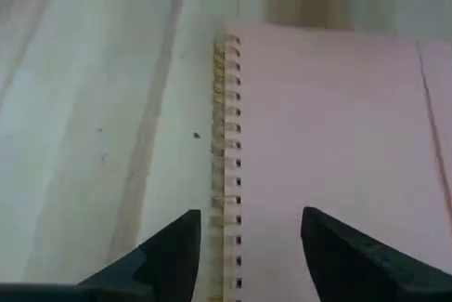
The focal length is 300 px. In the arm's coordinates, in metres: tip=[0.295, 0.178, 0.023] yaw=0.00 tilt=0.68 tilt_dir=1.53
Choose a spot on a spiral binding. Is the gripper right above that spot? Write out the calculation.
Spiral binding: at (223, 230)
Where the gripper would land: (243, 230)
Offset right in the picture ≈ -0.009 m
Offset up in the picture ≈ -0.001 m
Picture right, in the arm's axes = (cos(yaw), sin(yaw)) = (cos(0.00), sin(0.00)) = (1.000, 0.000)
Picture up, in the arm's axes = (-sin(yaw), cos(yaw)) = (0.000, 1.000)
Move = offset right × picture right + offset up × picture up = -0.009 × (1.000, 0.000) + (-0.001) × (0.000, 1.000) = (-0.009, -0.001) m
Target = tip + move = (0.295, 0.178) + (-0.009, -0.001) = (0.286, 0.177) m
Distance to move = √((-0.009)² + (-0.001)²) = 0.009 m
Lined up (within 0.02 m)? 0.009 < 0.02, so yes
